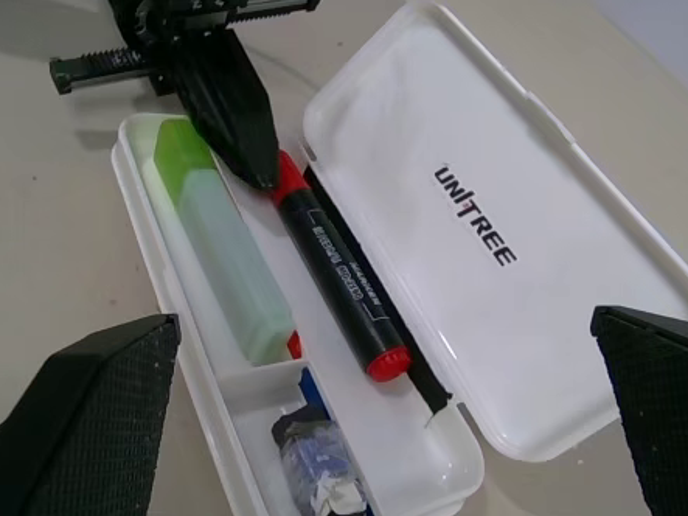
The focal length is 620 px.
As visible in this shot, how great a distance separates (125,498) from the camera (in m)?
0.08

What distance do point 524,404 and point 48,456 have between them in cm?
18.5

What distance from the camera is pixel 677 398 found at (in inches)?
3.05

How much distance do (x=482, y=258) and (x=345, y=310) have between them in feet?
0.18

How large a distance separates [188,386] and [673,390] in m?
0.15

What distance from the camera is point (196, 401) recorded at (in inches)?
7.65

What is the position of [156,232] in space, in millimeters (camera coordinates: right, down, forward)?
(-67, -9, 220)

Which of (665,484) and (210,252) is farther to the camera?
(210,252)

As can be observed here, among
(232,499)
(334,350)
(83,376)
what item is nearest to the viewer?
(83,376)

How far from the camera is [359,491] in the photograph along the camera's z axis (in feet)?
0.60

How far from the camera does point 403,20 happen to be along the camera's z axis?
28.0 cm

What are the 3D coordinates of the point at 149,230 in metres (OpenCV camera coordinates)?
(-0.073, -0.010, 0.231)

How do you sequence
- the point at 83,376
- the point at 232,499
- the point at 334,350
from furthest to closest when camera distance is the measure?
the point at 334,350 > the point at 232,499 > the point at 83,376

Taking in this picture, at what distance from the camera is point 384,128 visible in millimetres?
277

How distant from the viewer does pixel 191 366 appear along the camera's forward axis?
0.657 ft

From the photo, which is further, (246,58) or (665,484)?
(246,58)

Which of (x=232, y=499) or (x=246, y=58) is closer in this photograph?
(x=232, y=499)

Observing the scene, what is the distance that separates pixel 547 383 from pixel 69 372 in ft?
0.58

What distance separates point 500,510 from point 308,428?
8.1 centimetres

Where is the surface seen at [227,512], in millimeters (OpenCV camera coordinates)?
(-35, 77, 182)

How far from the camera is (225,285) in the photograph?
0.730 feet

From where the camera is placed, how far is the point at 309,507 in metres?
0.18

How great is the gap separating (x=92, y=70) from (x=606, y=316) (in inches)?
9.45
